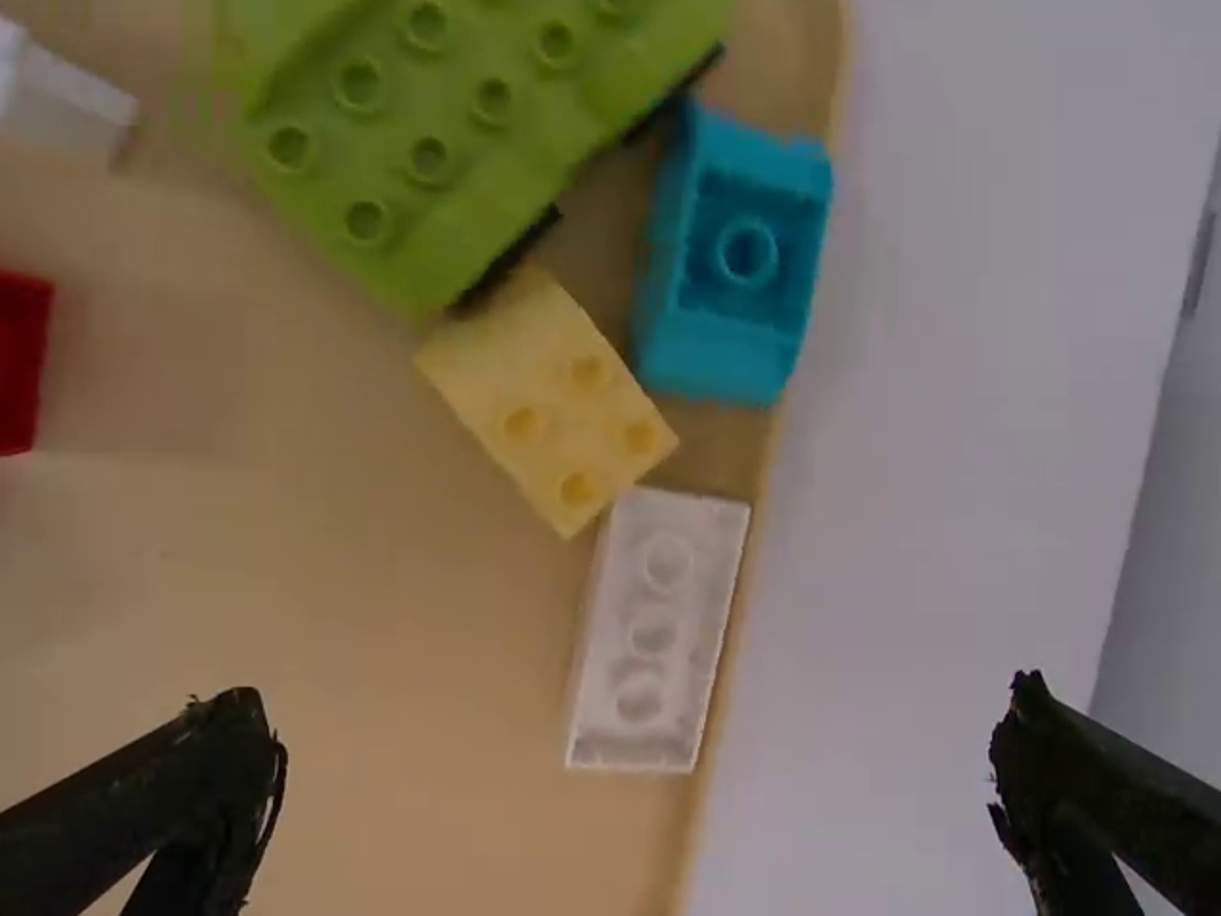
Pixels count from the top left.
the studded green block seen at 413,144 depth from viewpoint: 13.0 cm
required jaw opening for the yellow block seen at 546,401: 4.5 cm
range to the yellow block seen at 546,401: 14.5 cm
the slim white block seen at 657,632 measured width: 3.4 cm
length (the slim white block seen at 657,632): 6.4 cm
